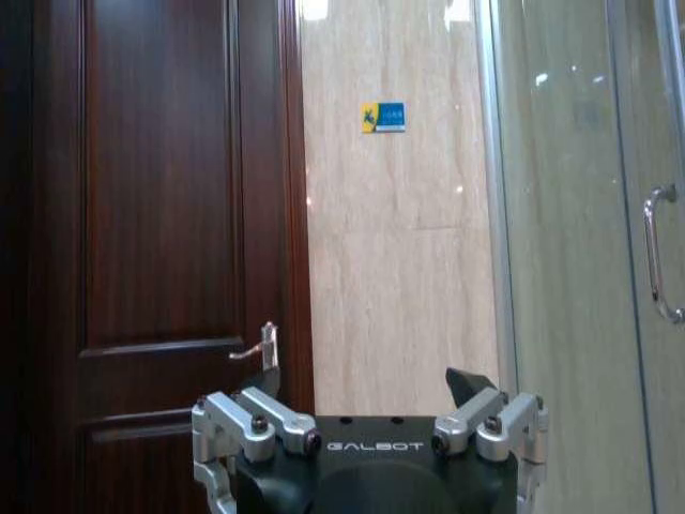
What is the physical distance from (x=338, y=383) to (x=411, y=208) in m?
0.41

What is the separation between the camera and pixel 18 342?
0.89 meters

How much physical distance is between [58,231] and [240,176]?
0.51m

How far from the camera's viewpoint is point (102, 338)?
952mm

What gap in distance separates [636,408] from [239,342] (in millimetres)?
894

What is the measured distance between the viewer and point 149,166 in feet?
3.27

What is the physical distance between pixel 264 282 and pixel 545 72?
825 mm

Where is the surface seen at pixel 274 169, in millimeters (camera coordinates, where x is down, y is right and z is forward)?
(-199, -210, 1029)

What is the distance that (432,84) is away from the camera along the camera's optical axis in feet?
3.27

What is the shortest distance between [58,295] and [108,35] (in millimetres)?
575

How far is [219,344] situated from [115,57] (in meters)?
0.70

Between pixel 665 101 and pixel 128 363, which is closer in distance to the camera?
pixel 665 101

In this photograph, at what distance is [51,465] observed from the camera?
2.997 ft

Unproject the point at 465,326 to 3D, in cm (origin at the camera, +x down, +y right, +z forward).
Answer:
(13.8, 32.9, 95.5)

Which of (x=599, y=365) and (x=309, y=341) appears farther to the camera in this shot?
(x=309, y=341)

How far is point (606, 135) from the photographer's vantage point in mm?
658

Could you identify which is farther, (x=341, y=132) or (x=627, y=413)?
(x=341, y=132)

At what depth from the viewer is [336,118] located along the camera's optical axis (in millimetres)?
959

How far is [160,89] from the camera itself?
1.02m

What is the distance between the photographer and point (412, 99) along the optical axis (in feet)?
3.23

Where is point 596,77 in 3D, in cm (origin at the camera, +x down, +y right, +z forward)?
(-26.7, 49.4, 68.0)
